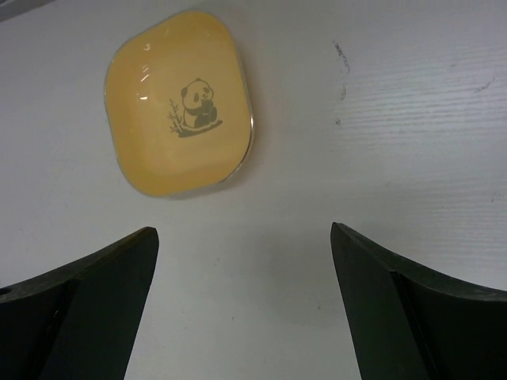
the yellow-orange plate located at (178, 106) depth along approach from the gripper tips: 171 millimeters
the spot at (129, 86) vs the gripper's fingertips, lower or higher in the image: higher
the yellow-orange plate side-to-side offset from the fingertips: 66 millimeters left
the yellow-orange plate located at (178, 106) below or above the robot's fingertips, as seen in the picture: above
